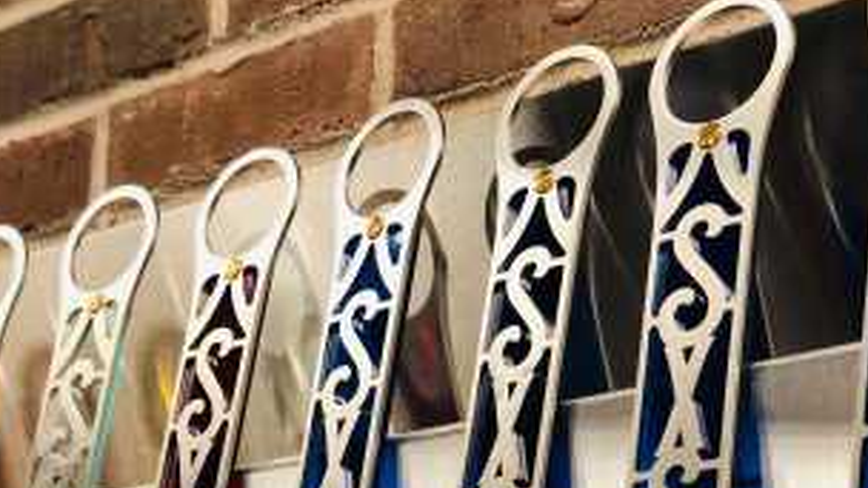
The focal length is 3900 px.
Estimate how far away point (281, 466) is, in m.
1.715
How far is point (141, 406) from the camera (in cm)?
182.6
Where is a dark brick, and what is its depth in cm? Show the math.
Position in the image: (246, 109)
Endpoints: (109, 161), (372, 61)
Apparent size = √((372 − 109)² + (161 − 61)²) = 281 px
Actual size ≈ 13.4 cm
Distance = focal length × actual size / apparent size = 3900 × 13.4 / 281 = 186.0 cm
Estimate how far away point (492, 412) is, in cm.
155.5
